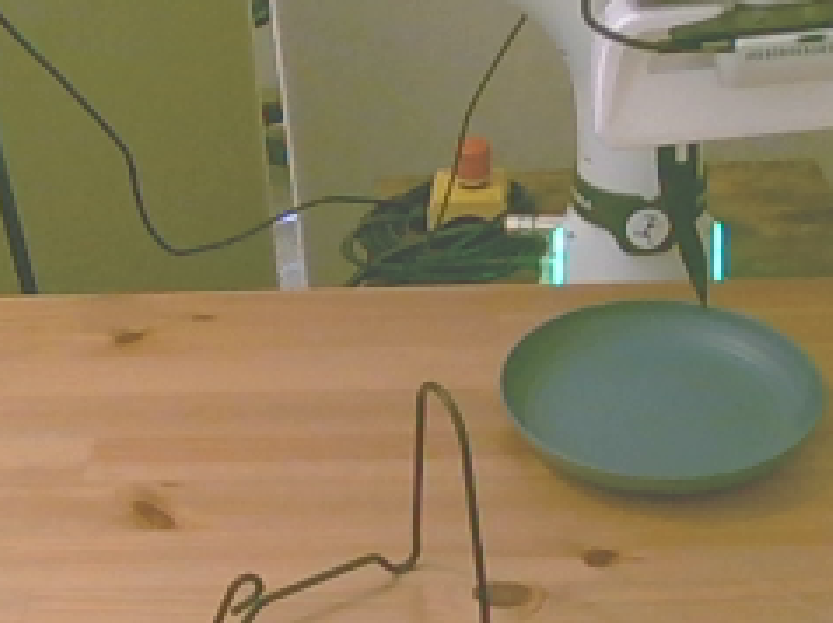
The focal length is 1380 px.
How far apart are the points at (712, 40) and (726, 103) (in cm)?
3.3
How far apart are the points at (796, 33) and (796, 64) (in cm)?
1.6
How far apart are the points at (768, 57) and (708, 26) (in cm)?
3.8
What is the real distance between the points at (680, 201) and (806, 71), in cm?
9.2
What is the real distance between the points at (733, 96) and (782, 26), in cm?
4.4
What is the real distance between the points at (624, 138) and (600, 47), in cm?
5.0
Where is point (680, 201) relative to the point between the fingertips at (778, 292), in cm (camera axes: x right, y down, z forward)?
-6.2, -4.6, -3.6
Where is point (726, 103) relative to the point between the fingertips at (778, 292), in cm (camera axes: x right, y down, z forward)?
-4.4, -9.2, -6.8
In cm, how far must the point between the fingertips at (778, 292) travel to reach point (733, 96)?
12.5
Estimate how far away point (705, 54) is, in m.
0.698
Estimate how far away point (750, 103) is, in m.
0.706
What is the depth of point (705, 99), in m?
0.706
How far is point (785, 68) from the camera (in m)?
0.698
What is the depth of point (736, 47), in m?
0.696
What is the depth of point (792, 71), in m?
0.699
